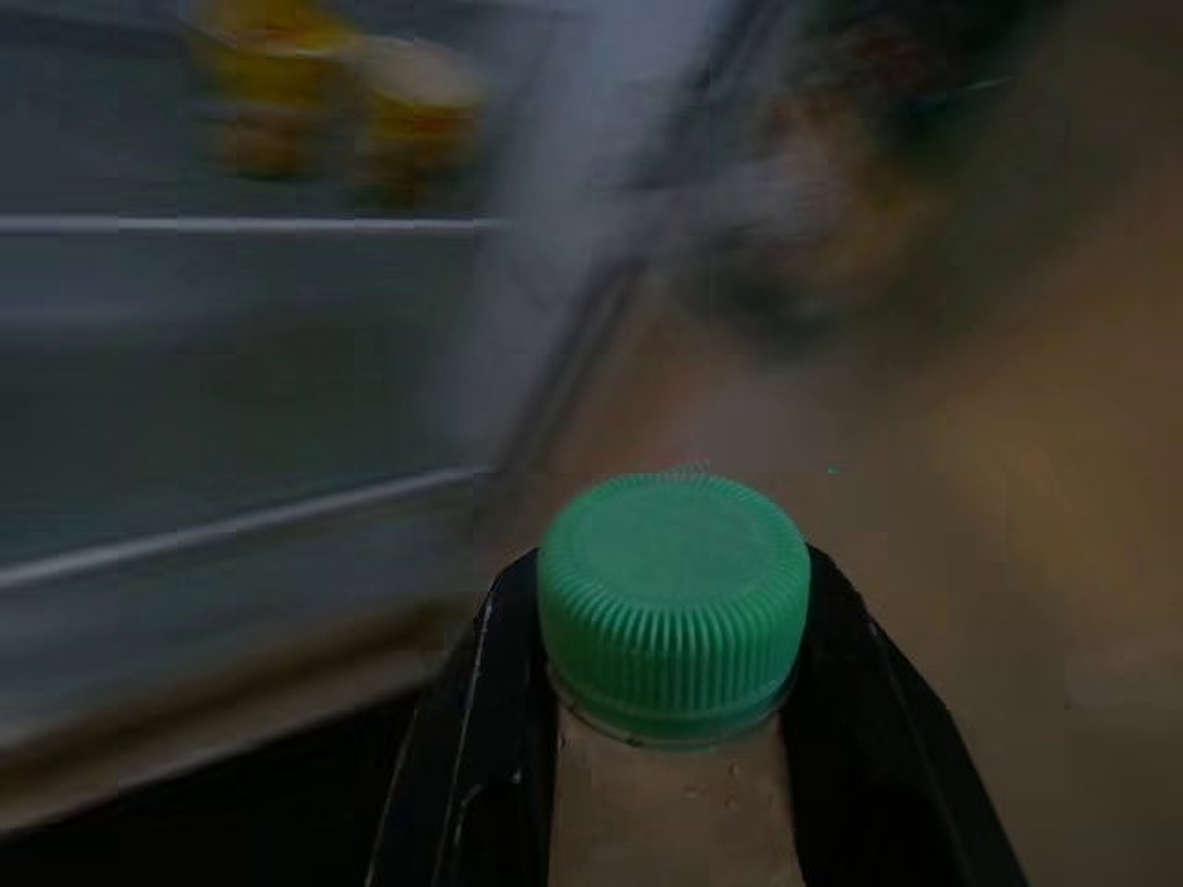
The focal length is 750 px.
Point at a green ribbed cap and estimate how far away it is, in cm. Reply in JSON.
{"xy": [671, 573], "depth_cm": 7.5}
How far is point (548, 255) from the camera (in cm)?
46.3
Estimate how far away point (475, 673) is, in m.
0.077
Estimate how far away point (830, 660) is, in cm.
7.7
